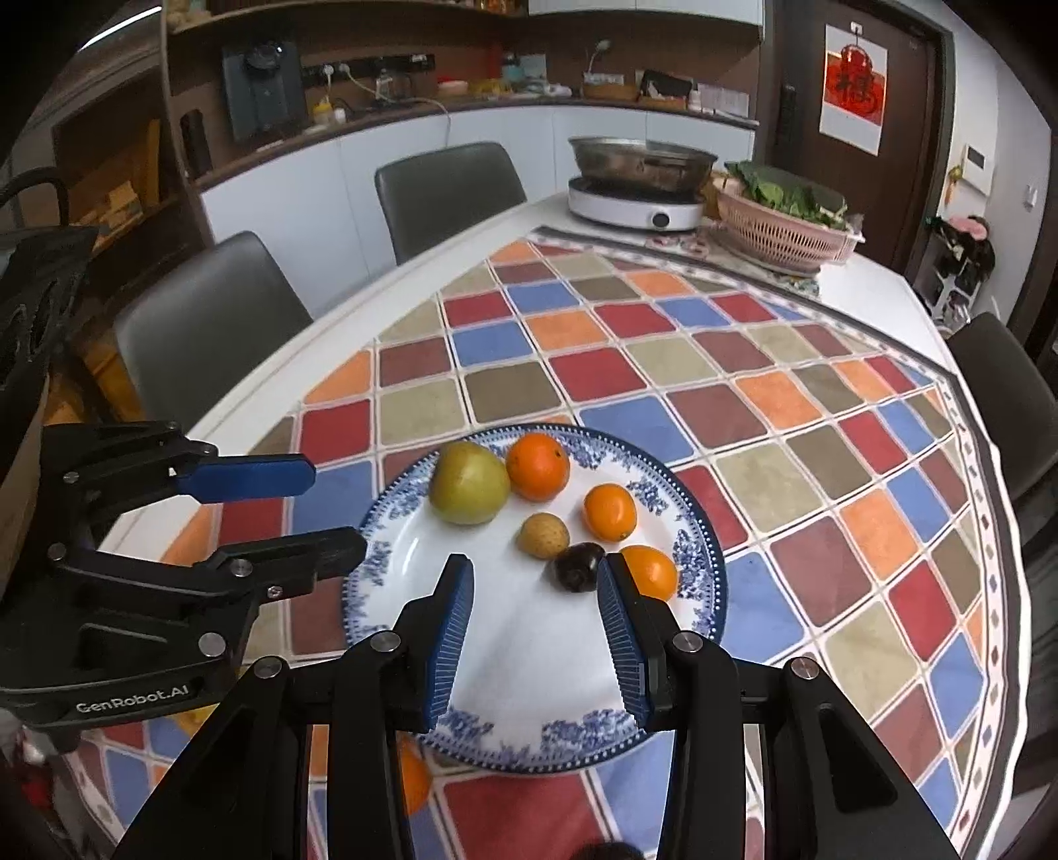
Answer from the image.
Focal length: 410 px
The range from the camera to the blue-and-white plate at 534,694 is 17.9 centimeters.
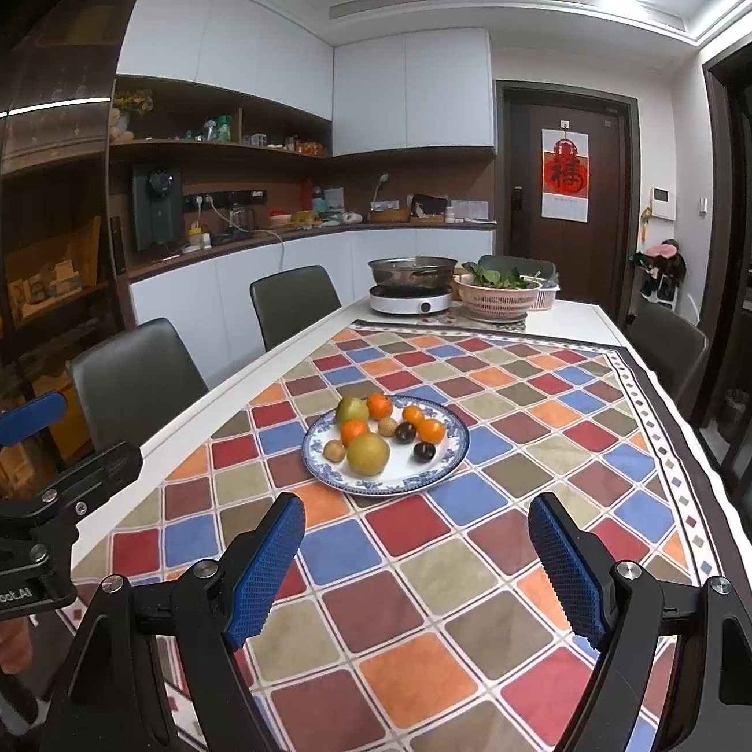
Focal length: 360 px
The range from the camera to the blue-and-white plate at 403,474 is 41.2 centimeters.
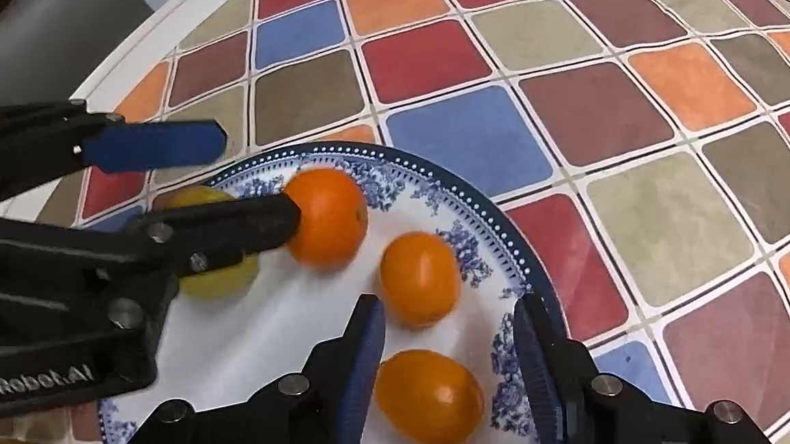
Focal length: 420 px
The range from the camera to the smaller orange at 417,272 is 14.5 centimeters.
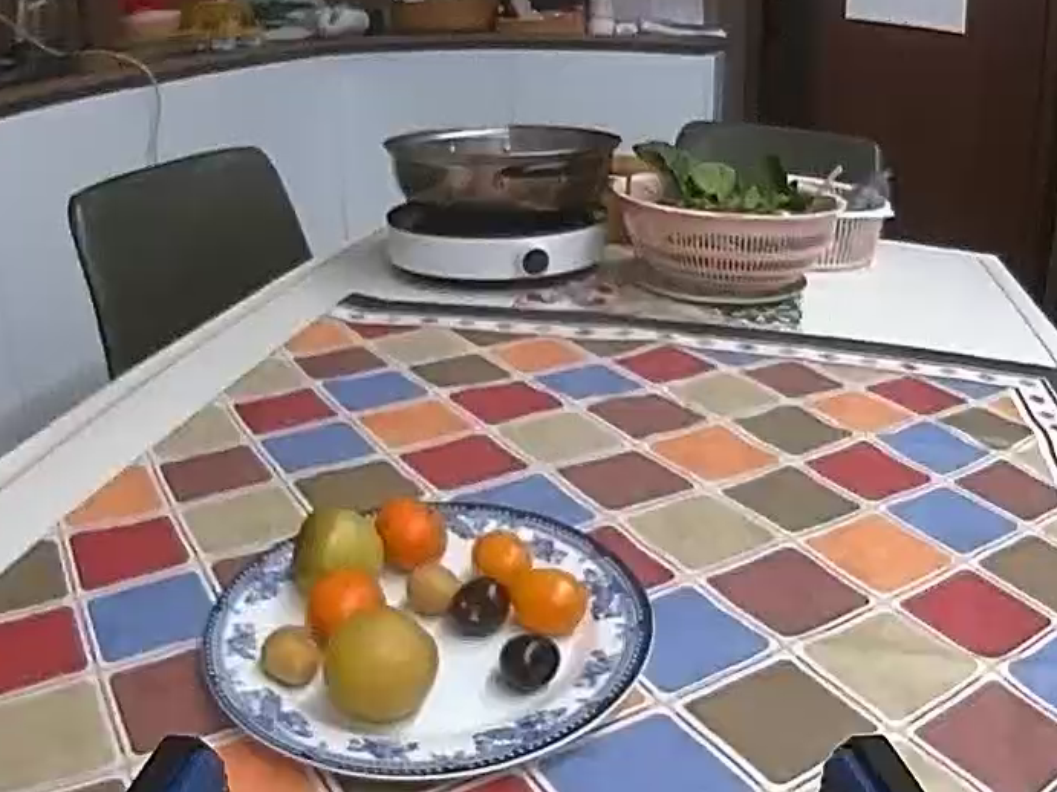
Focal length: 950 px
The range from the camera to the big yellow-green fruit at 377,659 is 38.7 centimeters.
